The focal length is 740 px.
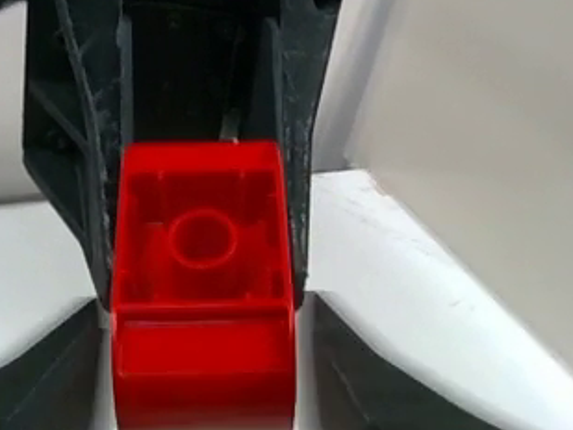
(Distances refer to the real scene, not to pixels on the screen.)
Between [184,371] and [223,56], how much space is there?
0.405ft

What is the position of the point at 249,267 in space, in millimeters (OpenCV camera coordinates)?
(-7, 10, 138)

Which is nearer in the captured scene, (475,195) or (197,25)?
(197,25)

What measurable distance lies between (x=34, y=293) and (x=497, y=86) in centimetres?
58.8

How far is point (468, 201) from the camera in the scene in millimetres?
959

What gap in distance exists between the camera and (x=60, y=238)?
0.83 m

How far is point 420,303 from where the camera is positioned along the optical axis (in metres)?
0.89

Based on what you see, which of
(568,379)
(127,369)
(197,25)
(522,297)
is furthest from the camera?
(522,297)

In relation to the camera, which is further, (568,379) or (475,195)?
(475,195)

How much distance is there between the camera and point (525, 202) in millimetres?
882

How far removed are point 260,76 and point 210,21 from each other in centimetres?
3.2

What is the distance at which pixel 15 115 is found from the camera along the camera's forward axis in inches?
34.78

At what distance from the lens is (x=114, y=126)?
169 mm

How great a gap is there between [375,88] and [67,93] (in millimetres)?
926

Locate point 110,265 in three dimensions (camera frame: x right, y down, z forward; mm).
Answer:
(-39, 11, 161)

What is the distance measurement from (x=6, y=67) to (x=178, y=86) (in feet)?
2.29

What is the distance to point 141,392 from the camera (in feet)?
0.41

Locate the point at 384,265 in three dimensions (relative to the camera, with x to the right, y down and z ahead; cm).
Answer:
(12.1, 6.4, 93.0)

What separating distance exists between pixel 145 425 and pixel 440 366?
2.17 inches

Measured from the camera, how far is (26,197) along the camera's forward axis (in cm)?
95.7

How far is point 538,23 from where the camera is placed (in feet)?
2.76

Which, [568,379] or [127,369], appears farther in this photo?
[568,379]

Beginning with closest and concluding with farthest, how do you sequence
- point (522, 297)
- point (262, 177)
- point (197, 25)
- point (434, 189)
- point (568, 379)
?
point (262, 177)
point (197, 25)
point (568, 379)
point (522, 297)
point (434, 189)
